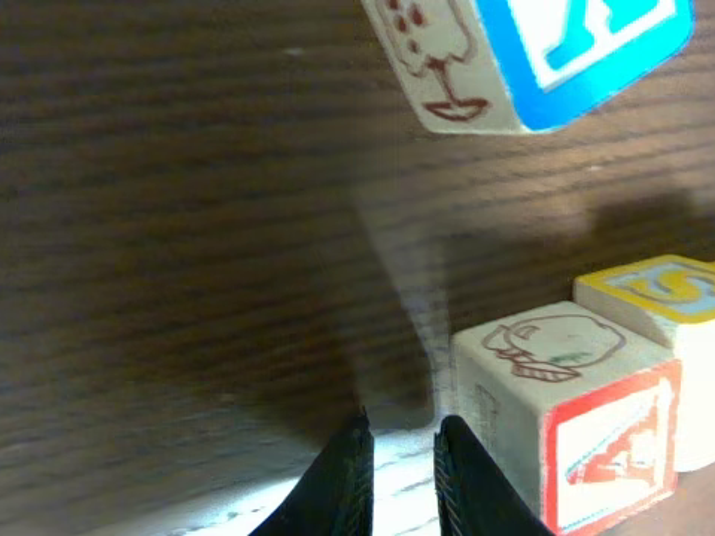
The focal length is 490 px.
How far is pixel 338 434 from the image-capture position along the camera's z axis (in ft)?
0.27

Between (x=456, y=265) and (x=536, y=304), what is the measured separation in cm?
2.3

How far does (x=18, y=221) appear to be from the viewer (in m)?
0.07

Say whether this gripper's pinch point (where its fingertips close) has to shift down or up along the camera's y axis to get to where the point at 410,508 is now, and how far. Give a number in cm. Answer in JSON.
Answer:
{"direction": "down", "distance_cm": 1.9}

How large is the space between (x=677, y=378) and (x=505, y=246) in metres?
0.04

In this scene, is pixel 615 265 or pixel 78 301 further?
pixel 615 265

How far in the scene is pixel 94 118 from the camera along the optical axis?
0.07 meters

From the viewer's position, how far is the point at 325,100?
3.09 inches

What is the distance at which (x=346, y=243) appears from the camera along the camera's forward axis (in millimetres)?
86

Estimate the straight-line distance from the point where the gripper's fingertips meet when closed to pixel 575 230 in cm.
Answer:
5.7

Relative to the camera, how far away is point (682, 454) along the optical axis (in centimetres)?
8.6

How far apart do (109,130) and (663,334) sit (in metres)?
0.10

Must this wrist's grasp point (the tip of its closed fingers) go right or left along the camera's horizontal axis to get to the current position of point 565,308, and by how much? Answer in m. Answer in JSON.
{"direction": "right", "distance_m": 0.036}

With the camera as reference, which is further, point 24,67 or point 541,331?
point 541,331

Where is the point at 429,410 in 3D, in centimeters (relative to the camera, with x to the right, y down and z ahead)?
(1.5, 3.0, 10.0)

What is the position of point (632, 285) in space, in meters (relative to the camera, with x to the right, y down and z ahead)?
(0.058, 0.004, 0.096)

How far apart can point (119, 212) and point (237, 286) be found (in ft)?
0.07

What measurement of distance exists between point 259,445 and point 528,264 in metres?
0.06

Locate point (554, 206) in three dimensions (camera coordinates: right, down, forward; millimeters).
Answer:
(41, -13, 96)

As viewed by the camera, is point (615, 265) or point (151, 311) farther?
point (615, 265)

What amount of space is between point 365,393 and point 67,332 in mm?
51

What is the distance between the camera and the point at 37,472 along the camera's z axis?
0.08 m

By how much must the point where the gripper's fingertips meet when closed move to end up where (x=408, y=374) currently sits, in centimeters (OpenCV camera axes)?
(0.2, -1.3, 0.2)

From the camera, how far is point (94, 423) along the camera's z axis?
0.268ft

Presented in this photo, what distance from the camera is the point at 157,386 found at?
0.08 m
